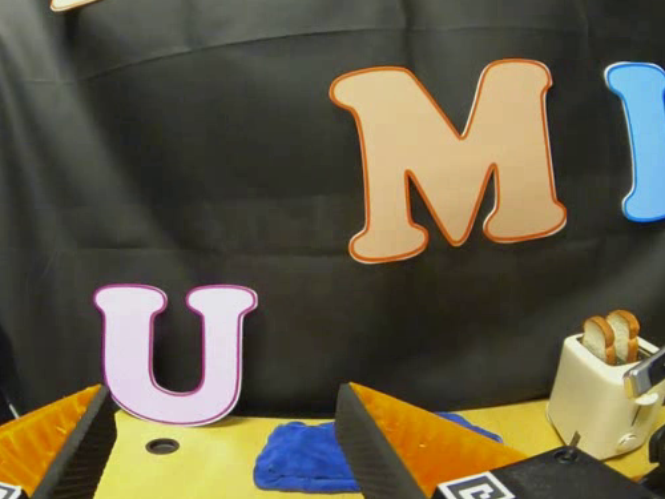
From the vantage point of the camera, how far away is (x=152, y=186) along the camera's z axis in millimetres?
635

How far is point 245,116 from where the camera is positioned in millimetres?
608

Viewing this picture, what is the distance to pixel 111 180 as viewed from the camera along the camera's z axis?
2.087 ft

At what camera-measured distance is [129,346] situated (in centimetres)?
65.9

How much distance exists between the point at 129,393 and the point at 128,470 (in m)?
0.186

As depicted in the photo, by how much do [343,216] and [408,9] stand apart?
39.3 centimetres

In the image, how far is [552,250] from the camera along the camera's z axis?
634 mm

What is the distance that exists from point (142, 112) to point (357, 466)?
2.202ft

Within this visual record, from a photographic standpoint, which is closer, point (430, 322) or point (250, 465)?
point (250, 465)

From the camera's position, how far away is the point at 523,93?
584 mm

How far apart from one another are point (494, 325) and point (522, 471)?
2.080 feet

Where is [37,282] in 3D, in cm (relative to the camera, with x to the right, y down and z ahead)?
(-54.7, 8.8, 66.3)

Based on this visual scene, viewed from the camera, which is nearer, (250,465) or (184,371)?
(250,465)

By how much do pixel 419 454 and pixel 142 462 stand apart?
2.028ft

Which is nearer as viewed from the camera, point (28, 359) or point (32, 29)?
point (32, 29)

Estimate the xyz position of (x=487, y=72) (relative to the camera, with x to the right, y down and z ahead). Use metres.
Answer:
(0.258, -0.296, 0.583)

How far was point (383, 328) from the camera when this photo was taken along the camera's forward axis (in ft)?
2.199

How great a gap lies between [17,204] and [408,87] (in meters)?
0.733

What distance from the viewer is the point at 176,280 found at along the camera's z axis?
0.666 meters

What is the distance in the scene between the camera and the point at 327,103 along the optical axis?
60.4 cm

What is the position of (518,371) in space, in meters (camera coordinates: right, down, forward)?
(0.340, 0.248, 0.684)
